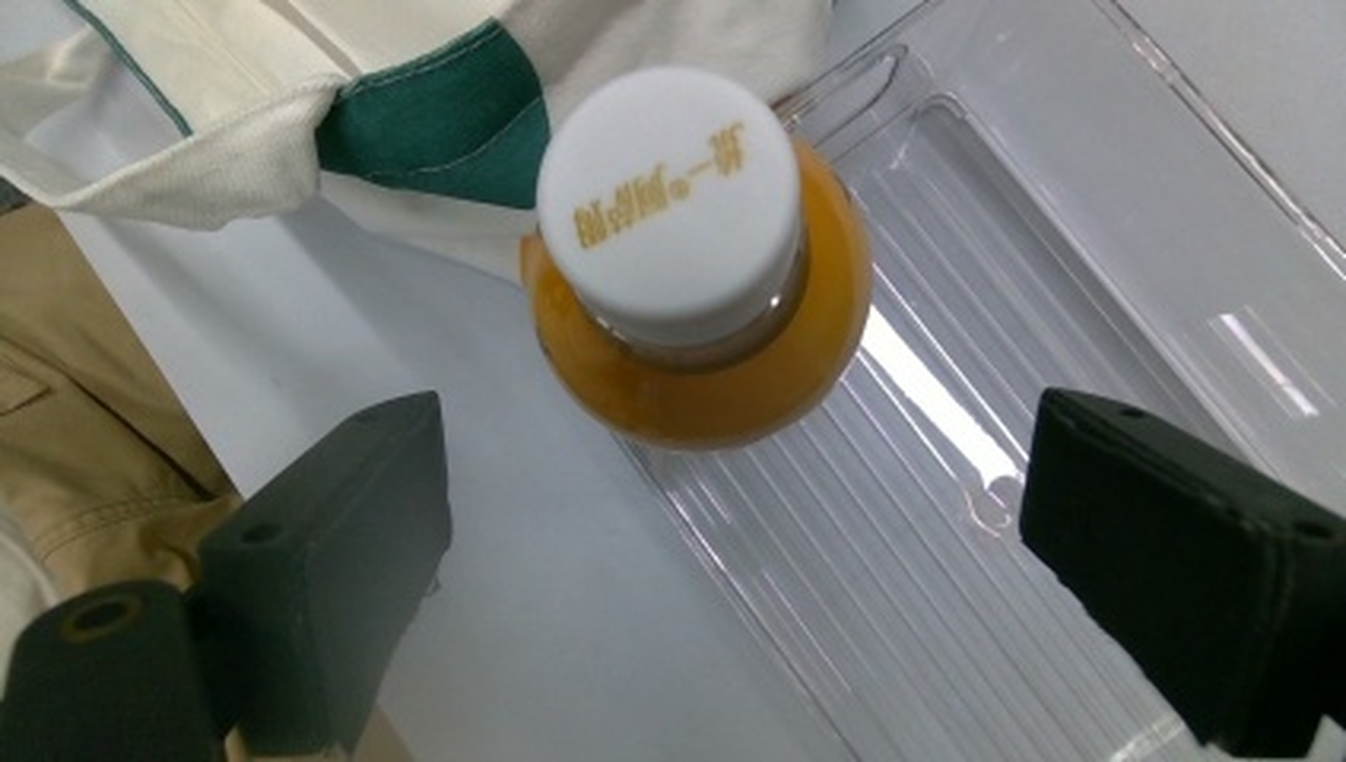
(1) Could you tell me the width of the cap (m)? Round it.
Solution: 0.03
(2) How far from the camera would you say the bottle is (m)? Round it.
Solution: 0.08
